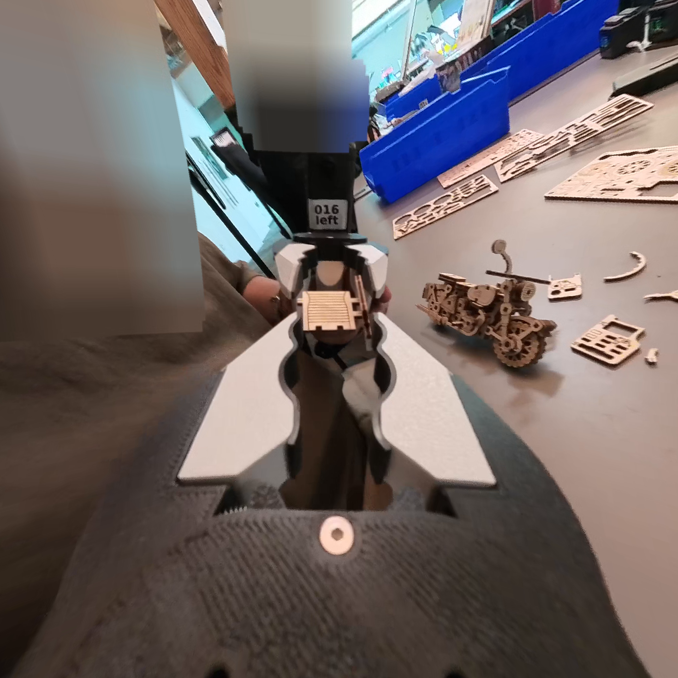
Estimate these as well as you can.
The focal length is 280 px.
Depth estimate for point [602, 342], please. In millimeters, please. Number only. Answer: 191
which one closer to camera, point [656, 92] or point [277, 190]? Answer: point [656, 92]
What's the depth of point [473, 7] in this frame? In millimeters, please. Number only. Answer: 1012
distance camera point [365, 24]
In millimeters, please. Number only. Answer: 4525
Depth comparison between point [636, 90] and point [602, 232]: which is farther? Answer: point [636, 90]
How far does point [365, 24] sit from point [602, 342]? In millimeters, please. Number only. Answer: 6620
